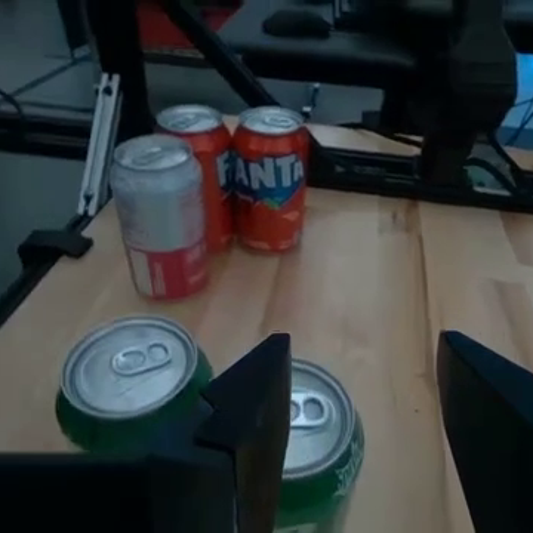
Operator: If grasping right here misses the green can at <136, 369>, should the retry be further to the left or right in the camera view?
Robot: left
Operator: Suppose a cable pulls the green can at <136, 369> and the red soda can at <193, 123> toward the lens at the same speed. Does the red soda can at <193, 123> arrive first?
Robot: no
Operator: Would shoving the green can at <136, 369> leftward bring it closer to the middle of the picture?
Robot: no
